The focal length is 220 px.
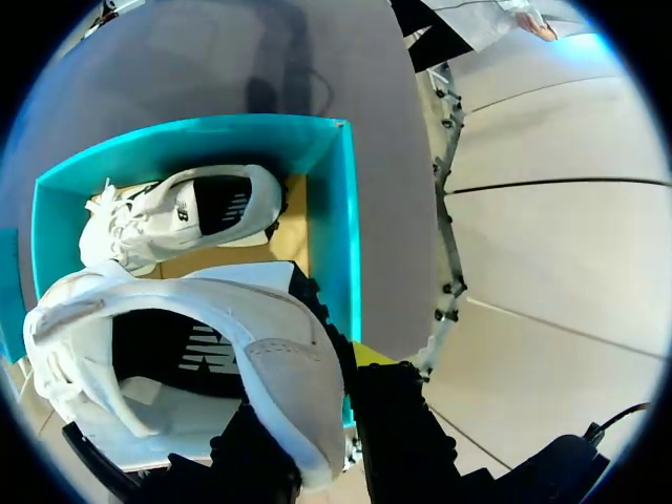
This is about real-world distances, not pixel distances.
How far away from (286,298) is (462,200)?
1.282m

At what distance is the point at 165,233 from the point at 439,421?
169.7 cm

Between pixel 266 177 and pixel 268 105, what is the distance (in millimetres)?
192

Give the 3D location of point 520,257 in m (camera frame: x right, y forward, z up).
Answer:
(0.938, 0.829, -0.003)

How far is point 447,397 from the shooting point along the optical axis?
113.3 centimetres

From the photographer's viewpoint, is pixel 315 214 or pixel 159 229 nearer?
pixel 159 229

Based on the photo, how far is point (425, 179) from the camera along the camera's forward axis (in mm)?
362

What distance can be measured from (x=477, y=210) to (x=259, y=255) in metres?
1.174

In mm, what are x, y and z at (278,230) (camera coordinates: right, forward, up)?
(-72, 282, 35)

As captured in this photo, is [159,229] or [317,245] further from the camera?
[317,245]

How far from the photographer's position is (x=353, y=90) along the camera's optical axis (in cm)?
30.1

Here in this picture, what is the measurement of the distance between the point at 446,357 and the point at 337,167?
5.281 feet

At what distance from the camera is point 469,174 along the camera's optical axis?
104.3cm

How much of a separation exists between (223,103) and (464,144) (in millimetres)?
1491

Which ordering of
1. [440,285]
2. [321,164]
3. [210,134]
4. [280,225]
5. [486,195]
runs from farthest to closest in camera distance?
[440,285], [486,195], [280,225], [321,164], [210,134]

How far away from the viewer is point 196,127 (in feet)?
0.409

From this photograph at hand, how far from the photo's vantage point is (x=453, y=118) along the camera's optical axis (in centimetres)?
124.9

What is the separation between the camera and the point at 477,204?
39.29 inches

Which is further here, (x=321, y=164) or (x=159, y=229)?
(x=321, y=164)

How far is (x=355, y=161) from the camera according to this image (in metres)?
0.314

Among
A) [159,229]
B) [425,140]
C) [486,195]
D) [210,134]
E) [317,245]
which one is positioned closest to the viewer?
[210,134]

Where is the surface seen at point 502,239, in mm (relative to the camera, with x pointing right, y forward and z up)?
(875, 912, 89)

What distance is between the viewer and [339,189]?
18.0 cm
